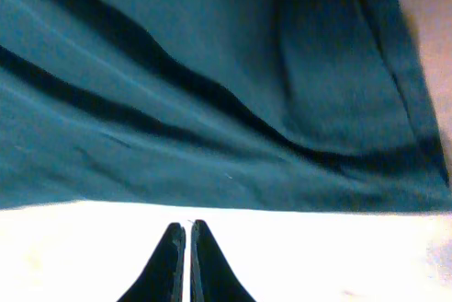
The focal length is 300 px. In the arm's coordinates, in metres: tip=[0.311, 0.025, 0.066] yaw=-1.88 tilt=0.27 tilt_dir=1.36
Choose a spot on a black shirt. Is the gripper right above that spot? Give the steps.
Black shirt: at (172, 90)
Spot straight below the gripper: (227, 136)
Error right in the picture ≈ -0.031 m
Error up in the picture ≈ 0.023 m
Picture right, in the arm's axes = (cos(yaw), sin(yaw)) = (cos(-1.88), sin(-1.88)) = (-0.304, -0.953)
Picture up, in the arm's axes = (-sin(yaw), cos(yaw)) = (0.953, -0.304)
Move = error right * picture right + error up * picture up = -0.031 * (-0.304, -0.953) + 0.023 * (0.953, -0.304) = (0.031, 0.023) m
Goal = tip + move = (0.311, 0.025) + (0.031, 0.023) = (0.342, 0.048) m
Distance to move = sqrt(0.031^2 + 0.023^2) = 0.039 m
Lined up (within 0.02 m)? 0.039 >= 0.02, so no
